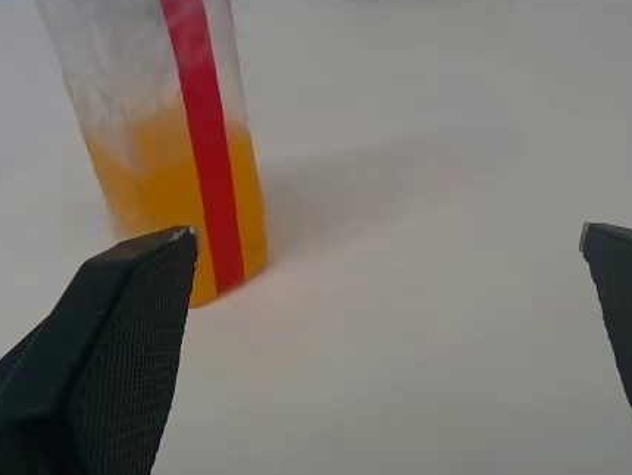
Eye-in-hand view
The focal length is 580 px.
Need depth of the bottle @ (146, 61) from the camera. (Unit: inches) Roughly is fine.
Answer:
7 in
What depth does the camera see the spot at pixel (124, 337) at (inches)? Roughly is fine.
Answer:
3 in
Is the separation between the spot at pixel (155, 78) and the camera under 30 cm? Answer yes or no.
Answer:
yes
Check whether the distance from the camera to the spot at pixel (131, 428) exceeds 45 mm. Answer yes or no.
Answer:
yes
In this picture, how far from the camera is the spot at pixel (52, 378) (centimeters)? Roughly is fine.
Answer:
6 cm
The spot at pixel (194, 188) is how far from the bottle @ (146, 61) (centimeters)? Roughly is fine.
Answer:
5 cm
